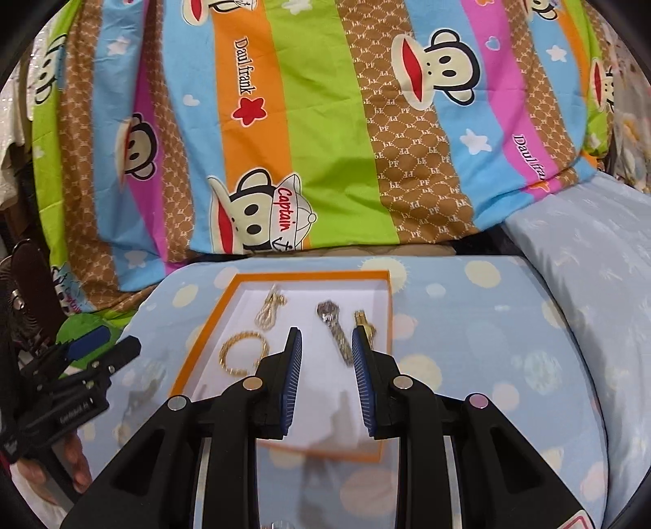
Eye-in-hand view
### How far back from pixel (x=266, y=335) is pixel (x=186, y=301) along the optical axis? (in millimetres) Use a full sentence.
Compared with pixel (x=266, y=335), pixel (x=186, y=301) is farther from the lens by 79 mm.

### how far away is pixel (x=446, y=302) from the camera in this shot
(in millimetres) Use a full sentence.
From the viewpoint of this photo, pixel (x=446, y=302) is 267 mm away.

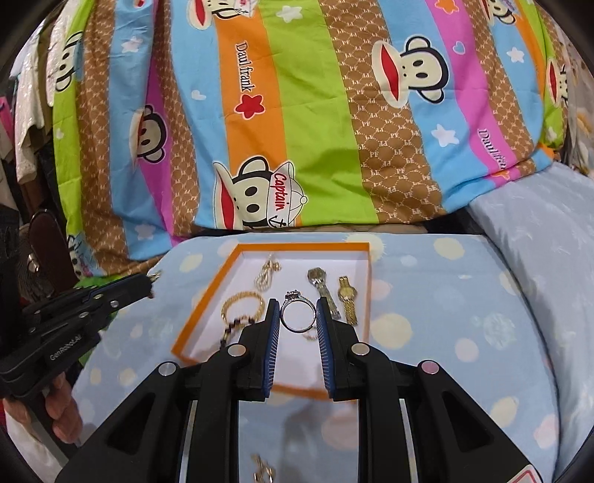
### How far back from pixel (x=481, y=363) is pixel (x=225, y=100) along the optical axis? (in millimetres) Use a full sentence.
Compared with pixel (x=481, y=363), pixel (x=225, y=100) is farther from the lens by 274 mm.

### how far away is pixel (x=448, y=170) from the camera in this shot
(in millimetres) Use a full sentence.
From the viewpoint of this photo, pixel (x=448, y=170) is 359 mm away.

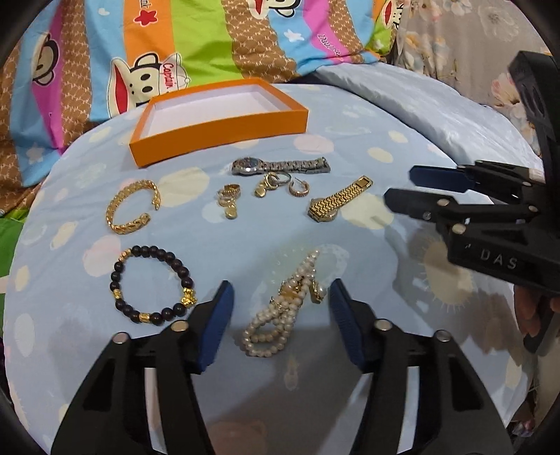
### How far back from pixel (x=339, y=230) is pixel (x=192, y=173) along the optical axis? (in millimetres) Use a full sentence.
Compared with pixel (x=339, y=230), pixel (x=192, y=173) is farther from the lens by 34 mm.

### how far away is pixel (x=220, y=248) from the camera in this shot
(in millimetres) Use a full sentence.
From the viewpoint of this photo, pixel (x=220, y=248) is 144 mm away.

